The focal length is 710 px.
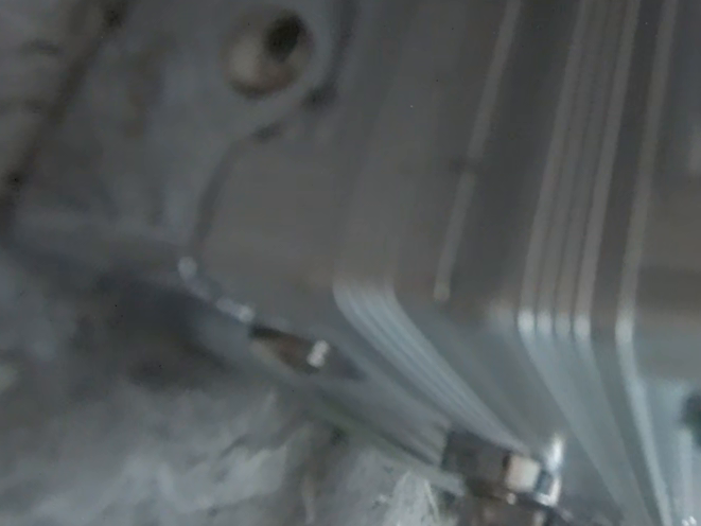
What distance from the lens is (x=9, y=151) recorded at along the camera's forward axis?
54 millimetres

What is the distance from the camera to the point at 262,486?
0.082 meters

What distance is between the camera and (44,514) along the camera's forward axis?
0.060 metres

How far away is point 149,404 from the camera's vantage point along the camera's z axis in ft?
0.220

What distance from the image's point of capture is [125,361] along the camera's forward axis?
0.064 metres

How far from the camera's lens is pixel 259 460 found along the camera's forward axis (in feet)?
0.265

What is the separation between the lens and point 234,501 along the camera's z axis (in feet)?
0.256
